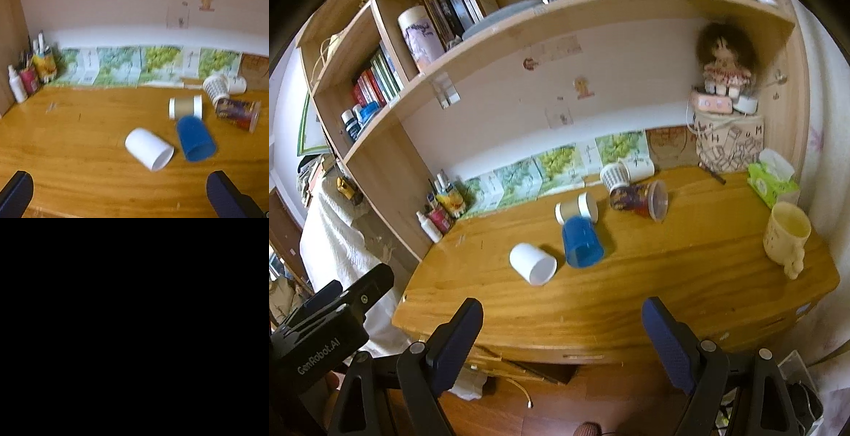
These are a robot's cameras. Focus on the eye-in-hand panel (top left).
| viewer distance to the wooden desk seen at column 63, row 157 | 18.7 in |
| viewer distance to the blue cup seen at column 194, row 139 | 17.0 in |
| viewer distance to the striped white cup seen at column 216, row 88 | 22.6 in |
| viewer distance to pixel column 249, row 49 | 25.7 in |
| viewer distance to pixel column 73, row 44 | 29.0 in |
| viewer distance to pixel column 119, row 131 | 21.1 in |
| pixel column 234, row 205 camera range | 3.1 in |
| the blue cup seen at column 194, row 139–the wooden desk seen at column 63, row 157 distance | 12.1 in |
